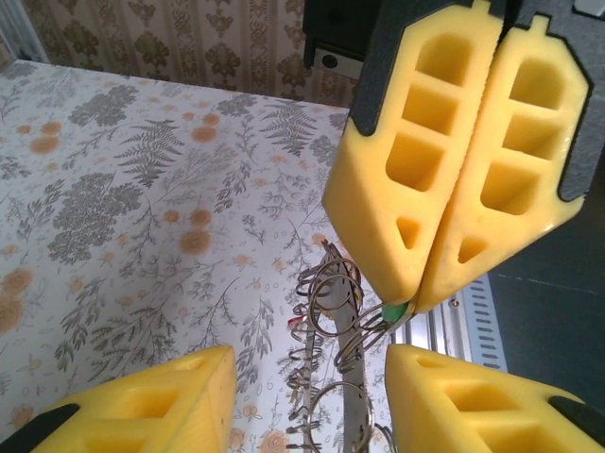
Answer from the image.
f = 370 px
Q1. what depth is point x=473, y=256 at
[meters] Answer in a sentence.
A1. From the lens, point x=473, y=256 is about 0.077 m away.

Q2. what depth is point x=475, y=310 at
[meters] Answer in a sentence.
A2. From the lens, point x=475, y=310 is about 0.453 m away.

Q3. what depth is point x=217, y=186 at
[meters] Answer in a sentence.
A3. From the lens, point x=217, y=186 is about 0.539 m away.

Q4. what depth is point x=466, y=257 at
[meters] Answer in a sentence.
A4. From the lens, point x=466, y=257 is about 0.078 m away.

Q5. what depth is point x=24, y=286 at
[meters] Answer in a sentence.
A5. From the lens, point x=24, y=286 is about 0.419 m away.

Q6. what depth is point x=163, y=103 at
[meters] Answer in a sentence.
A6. From the lens, point x=163, y=103 is about 0.649 m away.

